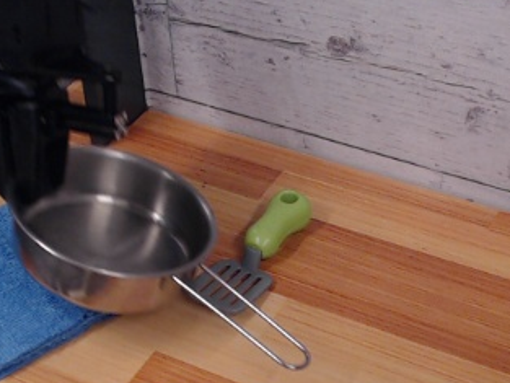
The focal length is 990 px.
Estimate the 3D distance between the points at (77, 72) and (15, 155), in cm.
6.2
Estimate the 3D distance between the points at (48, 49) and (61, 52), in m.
0.011
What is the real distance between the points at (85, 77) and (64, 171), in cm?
6.1
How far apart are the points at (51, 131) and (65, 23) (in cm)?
5.0
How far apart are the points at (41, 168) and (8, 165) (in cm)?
2.3
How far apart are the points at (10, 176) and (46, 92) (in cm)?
5.0
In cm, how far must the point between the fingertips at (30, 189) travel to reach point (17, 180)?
0.8
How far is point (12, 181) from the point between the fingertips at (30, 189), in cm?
0.9
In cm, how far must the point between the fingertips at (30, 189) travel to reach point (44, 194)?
1.1
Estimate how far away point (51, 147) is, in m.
0.470
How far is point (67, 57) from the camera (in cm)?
45.3
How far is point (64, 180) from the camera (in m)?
0.480
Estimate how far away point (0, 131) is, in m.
0.457
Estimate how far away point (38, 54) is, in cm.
43.8
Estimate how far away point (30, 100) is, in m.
0.443
